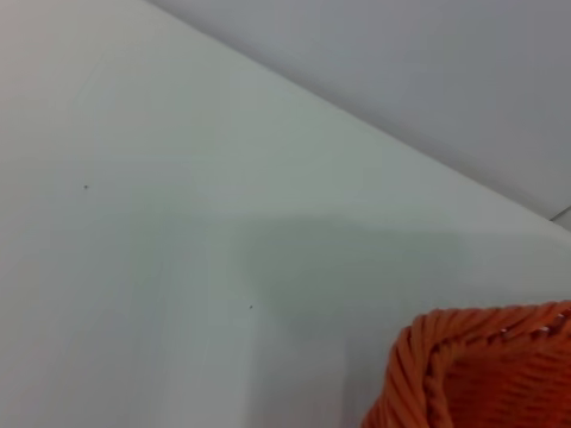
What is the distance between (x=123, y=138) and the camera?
0.31 metres

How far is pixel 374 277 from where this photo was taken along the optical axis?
0.34m

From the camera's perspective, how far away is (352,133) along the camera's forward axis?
0.40 metres

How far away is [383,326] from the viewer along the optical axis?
0.33 meters

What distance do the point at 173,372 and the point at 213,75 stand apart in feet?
0.54

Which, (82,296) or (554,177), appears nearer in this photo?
(82,296)

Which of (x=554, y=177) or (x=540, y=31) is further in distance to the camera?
(x=554, y=177)

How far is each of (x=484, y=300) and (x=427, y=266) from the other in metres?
0.04

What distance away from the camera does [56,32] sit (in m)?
0.32

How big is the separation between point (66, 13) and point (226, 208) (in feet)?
0.38

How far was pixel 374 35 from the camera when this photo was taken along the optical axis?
0.37m

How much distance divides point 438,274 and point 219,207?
0.13 meters

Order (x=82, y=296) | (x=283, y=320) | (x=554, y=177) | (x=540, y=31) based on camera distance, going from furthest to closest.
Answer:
(x=554, y=177), (x=540, y=31), (x=283, y=320), (x=82, y=296)

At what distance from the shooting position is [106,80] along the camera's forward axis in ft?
1.05

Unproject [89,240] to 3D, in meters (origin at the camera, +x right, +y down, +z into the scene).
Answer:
(-0.073, 0.010, 0.268)

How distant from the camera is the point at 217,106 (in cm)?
35.2

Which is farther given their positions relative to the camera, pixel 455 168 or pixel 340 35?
pixel 455 168

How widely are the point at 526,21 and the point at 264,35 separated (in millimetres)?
129

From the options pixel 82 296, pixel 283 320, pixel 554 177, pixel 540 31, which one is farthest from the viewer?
pixel 554 177

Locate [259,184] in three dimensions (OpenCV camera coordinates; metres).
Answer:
(-0.012, -0.014, 0.337)

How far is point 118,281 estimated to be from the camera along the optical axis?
0.871 ft

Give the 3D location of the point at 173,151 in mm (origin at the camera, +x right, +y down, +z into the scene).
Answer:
(-49, -27, 318)

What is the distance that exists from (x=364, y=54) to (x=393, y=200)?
78 mm
